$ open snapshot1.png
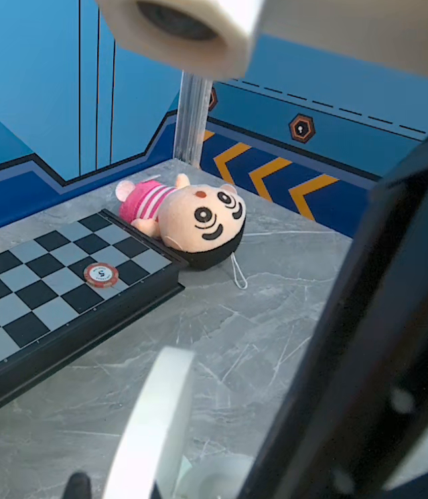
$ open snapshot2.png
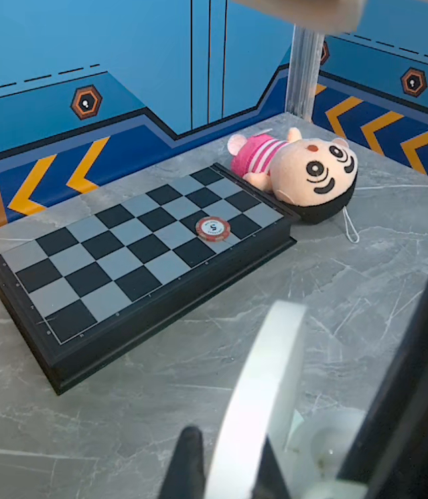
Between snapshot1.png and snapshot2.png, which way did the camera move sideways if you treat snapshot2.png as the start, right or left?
right
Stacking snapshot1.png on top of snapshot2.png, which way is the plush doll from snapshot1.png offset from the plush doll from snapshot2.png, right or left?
left
